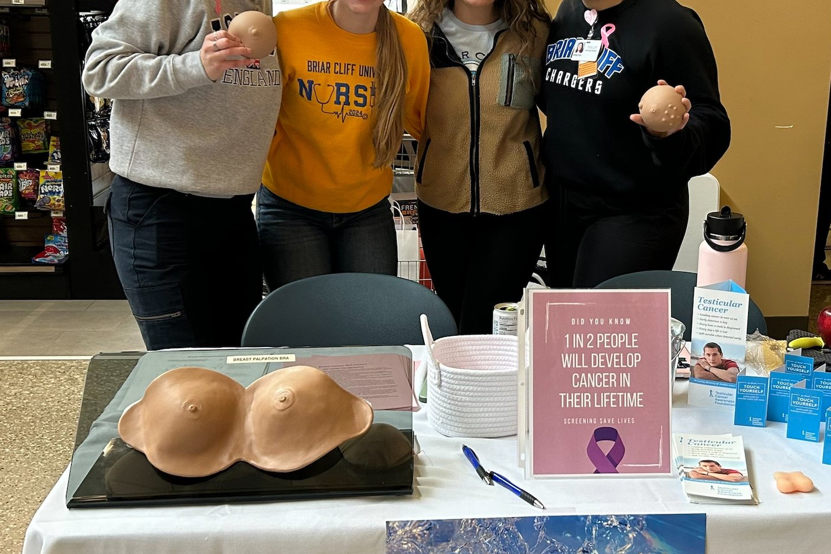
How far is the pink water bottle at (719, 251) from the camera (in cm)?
175.1
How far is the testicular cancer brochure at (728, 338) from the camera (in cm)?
176.7
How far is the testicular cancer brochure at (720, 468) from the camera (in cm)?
144.9
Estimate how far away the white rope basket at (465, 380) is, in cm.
155.5
